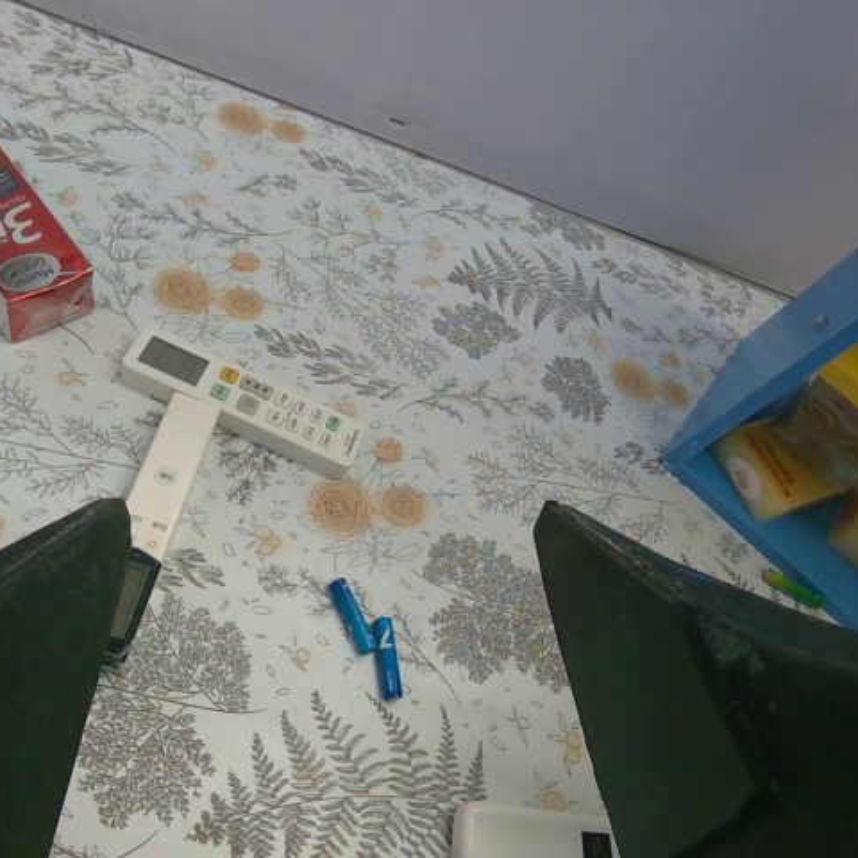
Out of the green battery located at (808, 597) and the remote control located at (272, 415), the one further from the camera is the green battery.
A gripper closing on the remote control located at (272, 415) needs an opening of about 0.04 m.
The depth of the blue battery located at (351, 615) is 0.38 m.
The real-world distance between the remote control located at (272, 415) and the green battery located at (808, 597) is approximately 0.40 m.
